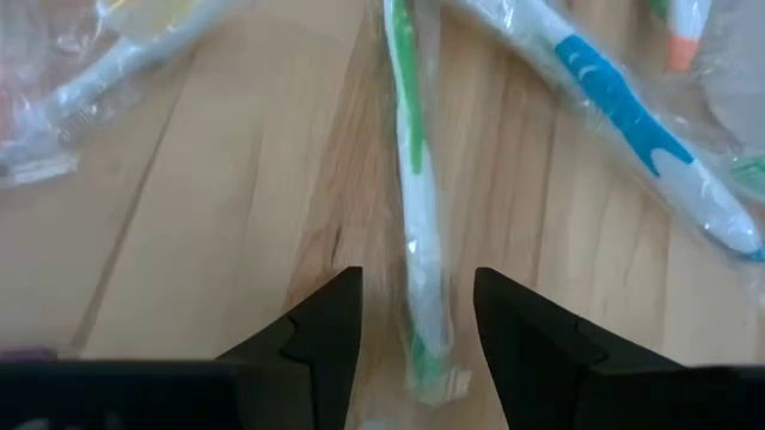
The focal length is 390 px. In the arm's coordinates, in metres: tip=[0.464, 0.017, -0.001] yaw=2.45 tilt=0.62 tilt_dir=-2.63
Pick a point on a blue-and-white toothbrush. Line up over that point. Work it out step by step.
Blue-and-white toothbrush: pixel (622, 114)
Spot straight below the gripper: (414, 283)
Offset right in the image ≈ 0.067 m
Offset up in the image ≈ 0.055 m
Image right, in the arm's axes = (cos(yaw), sin(yaw)) = (cos(2.45), sin(2.45)) = (-0.770, 0.638)
Image up, in the arm's axes = (-sin(yaw), cos(yaw)) = (-0.638, -0.770)
Move = offset right × image right + offset up × image up = 0.067 × (-0.770, 0.638) + 0.055 × (-0.638, -0.770) = (-0.087, 0.000) m
Target = tip + move = (0.464, 0.017) + (-0.087, 0.000) = (0.377, 0.017) m
Distance to move = √((-0.087)² + 0.000²) = 0.087 m
Lined up before moving (within 0.02 m)? 0.087 ≥ 0.02, so no
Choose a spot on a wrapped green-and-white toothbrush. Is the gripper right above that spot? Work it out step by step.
Wrapped green-and-white toothbrush: pixel (411, 227)
Spot straight below the gripper: (414, 283)
Offset right in the image ≈ -0.002 m
Offset up in the image ≈ 0.017 m
Image right, in the arm's axes = (cos(yaw), sin(yaw)) = (cos(2.45), sin(2.45)) = (-0.770, 0.638)
Image up, in the arm's axes = (-sin(yaw), cos(yaw)) = (-0.638, -0.770)
Move = offset right × image right + offset up × image up = -0.002 × (-0.770, 0.638) + 0.017 × (-0.638, -0.770) = (-0.009, -0.014) m
Target = tip + move = (0.464, 0.017) + (-0.009, -0.014) = (0.455, 0.003) m
Distance to move = √((-0.009)² + (-0.014)²) = 0.017 m
Lined up (within 0.02 m)? 0.017 < 0.02, so yes
